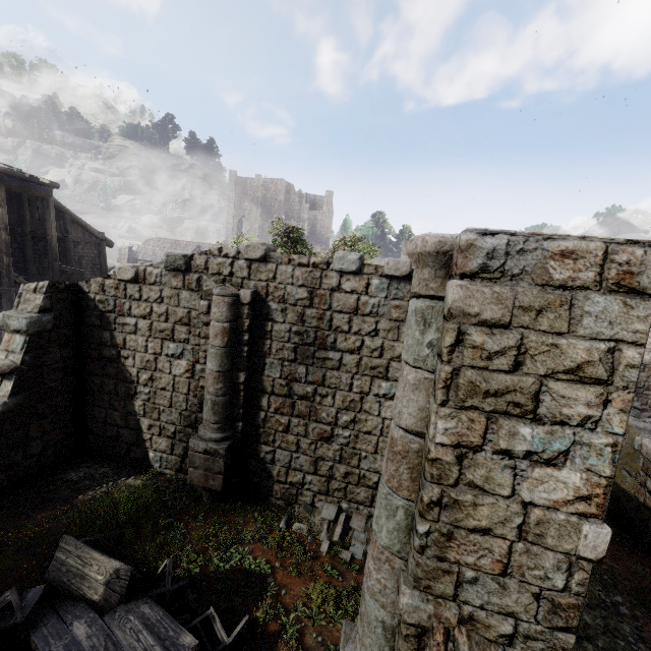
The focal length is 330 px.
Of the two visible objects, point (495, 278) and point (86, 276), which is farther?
point (86, 276)

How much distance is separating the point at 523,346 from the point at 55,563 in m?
8.64

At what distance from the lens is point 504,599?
2.63m

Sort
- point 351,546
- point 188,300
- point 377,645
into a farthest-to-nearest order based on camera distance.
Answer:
point 188,300 > point 351,546 > point 377,645

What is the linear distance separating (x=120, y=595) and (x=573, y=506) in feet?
22.8

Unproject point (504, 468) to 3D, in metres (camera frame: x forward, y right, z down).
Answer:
(2.51, 1.38, 1.10)

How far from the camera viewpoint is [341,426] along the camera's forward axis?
809 centimetres

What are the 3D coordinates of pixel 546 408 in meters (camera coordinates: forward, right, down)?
(2.39, 1.63, 0.61)

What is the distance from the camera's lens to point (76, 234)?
828 inches

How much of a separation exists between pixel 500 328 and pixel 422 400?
93 cm

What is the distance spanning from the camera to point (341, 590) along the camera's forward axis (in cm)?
647

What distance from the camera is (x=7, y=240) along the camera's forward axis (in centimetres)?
1545

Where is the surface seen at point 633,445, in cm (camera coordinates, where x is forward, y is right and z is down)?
(959, 907, 352)

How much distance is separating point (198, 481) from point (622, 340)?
29.0 feet

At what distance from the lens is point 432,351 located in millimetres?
2816

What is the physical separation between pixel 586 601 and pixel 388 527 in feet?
24.2

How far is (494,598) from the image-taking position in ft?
8.69

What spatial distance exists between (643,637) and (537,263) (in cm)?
895

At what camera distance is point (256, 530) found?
767 centimetres

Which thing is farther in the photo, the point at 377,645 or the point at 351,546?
the point at 351,546

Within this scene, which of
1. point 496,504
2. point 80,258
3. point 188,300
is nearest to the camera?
point 496,504

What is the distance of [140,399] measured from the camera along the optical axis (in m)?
9.23

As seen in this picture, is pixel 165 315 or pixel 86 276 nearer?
pixel 165 315
